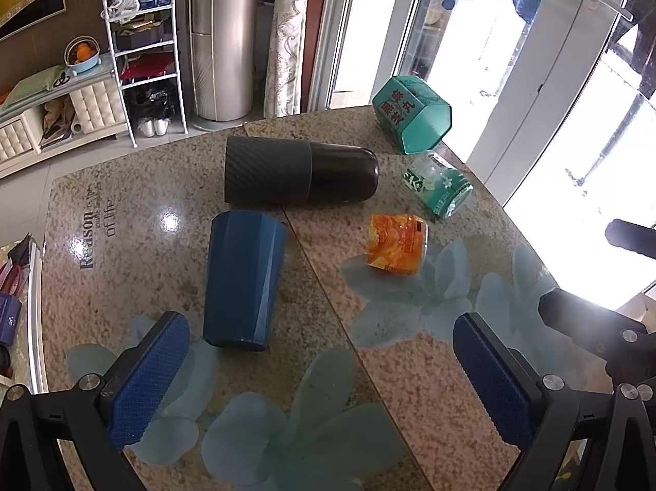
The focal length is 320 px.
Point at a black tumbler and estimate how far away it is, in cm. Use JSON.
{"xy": [262, 168], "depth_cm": 32.2}
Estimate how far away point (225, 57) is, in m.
1.332
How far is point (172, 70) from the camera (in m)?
1.285
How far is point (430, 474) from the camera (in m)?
0.217
